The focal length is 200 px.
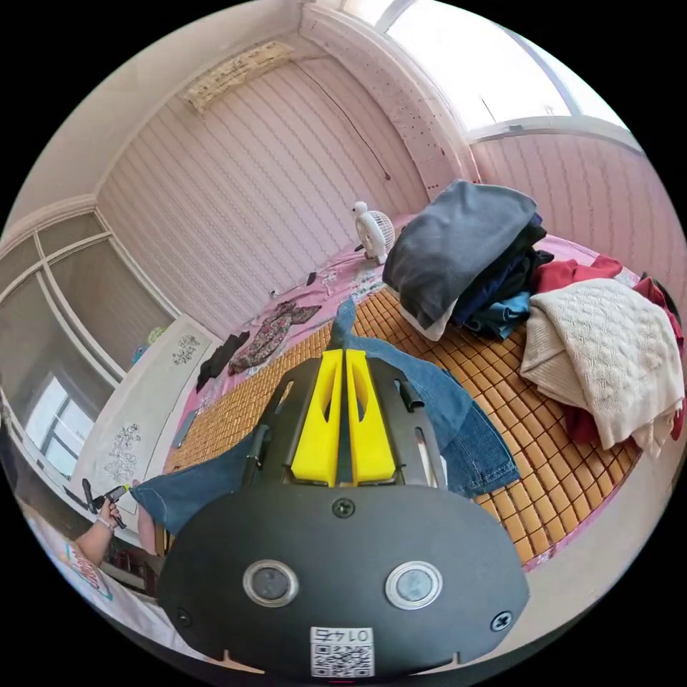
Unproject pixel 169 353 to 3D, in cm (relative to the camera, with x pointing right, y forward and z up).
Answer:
(-172.8, 152.7, -3.5)

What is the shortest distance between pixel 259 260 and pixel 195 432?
163.2 centimetres

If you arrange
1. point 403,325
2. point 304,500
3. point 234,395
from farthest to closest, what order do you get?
1. point 234,395
2. point 403,325
3. point 304,500

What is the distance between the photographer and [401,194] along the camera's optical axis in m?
1.585

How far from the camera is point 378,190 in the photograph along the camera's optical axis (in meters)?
1.548

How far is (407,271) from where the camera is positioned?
0.371 metres

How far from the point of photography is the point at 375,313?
73.1cm

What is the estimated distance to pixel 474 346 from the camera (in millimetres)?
398

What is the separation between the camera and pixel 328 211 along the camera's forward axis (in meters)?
1.621

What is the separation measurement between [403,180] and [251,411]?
89.55 inches

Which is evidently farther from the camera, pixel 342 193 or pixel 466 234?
pixel 342 193

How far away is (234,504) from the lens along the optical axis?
42mm

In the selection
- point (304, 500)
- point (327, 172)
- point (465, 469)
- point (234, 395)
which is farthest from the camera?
point (327, 172)

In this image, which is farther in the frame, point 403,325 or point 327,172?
point 327,172

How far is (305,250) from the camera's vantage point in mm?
1811

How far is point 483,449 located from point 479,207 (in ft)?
1.500

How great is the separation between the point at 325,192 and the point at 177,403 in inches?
91.69

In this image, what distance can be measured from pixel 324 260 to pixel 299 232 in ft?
1.232

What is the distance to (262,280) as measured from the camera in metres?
1.915

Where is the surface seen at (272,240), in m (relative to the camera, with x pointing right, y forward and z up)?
(-0.696, 1.698, 1.060)

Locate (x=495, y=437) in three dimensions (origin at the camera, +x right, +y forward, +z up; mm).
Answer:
(242, 245, -140)

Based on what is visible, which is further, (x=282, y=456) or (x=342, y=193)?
(x=342, y=193)

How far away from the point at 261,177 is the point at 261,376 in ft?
5.833
